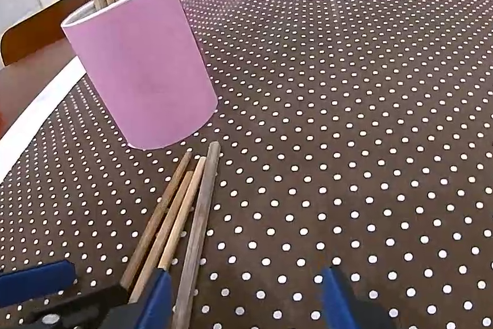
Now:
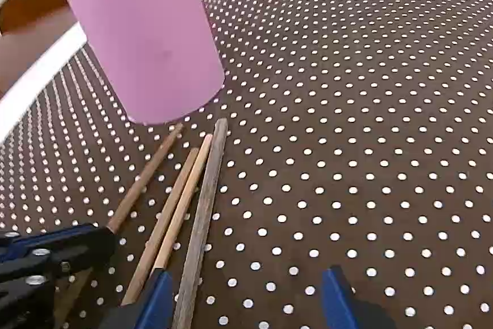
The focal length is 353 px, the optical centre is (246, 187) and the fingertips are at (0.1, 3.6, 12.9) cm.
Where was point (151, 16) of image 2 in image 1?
[142, 47]
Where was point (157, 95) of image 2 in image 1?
[153, 123]
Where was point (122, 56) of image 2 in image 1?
[119, 87]
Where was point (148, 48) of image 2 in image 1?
[141, 77]
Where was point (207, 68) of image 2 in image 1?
[200, 94]
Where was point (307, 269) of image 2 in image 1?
[294, 277]
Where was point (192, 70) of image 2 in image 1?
[185, 97]
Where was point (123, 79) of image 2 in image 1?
[120, 109]
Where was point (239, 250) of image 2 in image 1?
[231, 262]
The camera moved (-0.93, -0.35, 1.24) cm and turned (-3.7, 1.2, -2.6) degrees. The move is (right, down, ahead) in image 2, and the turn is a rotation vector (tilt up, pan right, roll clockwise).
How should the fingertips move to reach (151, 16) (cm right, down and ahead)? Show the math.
Match in image 1: (142, 47)
Lens distortion: too large to triangulate
Depth by eye ~ 18.6 cm
Right of the camera ~ -5.6 cm
Down from the camera ~ -10.1 cm
From the fingertips = (right, down, depth) - fingertips = (-5.6, -10.1, 18.6) - (0.1, 3.6, 12.9) = (-5.7, -13.7, 5.7) cm
Between the fingers? no
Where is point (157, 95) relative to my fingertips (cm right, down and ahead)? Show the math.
Match in image 1: (153, 123)
Lens distortion: too large to triangulate
Depth by eye ~ 22.6 cm
Right of the camera ~ -6.0 cm
Down from the camera ~ -6.1 cm
From the fingertips = (right, down, depth) - fingertips = (-6.0, -6.1, 22.6) - (0.1, 3.6, 12.9) = (-6.1, -9.7, 9.7) cm
Between the fingers? no
